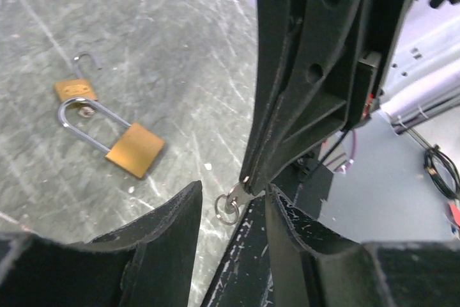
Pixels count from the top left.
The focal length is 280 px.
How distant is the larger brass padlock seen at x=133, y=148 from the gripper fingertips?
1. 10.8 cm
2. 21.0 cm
2
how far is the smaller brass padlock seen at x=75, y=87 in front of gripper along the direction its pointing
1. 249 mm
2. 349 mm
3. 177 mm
3
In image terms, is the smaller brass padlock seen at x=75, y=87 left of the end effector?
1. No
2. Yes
2
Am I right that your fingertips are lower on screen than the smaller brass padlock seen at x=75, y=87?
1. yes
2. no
1
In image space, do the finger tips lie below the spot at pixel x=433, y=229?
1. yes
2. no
2
